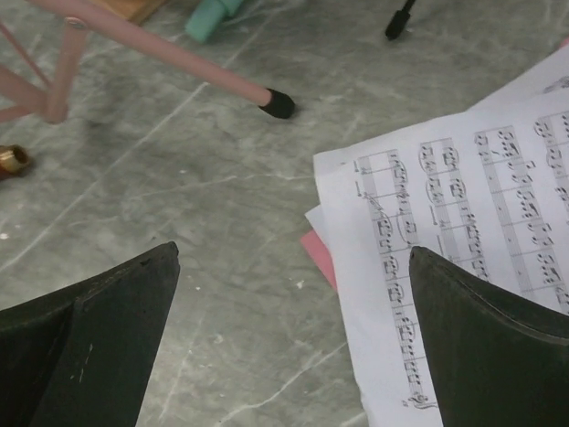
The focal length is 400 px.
Input: What is the Euclidean distance from the gripper fingertips to the page at pixel <534, 188>?
Output: The Euclidean distance from the gripper fingertips to the page at pixel <534, 188> is 8.4 in.
